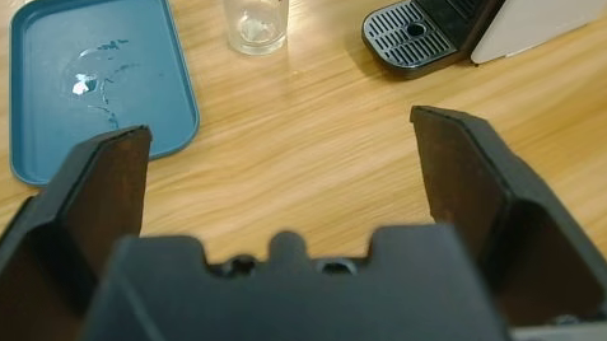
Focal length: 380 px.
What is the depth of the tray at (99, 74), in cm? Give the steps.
True span ~ 17.4 cm
Edges: (10, 99), (184, 58)
Span in the image = sqrt((184 - 10)**2 + (99 - 58)**2) = 179 px
Distance from the camera = focal length * true span / span in the image = 380 * 17.4 / 179 = 36.9 cm
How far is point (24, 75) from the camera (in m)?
0.392
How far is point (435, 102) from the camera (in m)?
0.379
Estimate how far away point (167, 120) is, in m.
0.368
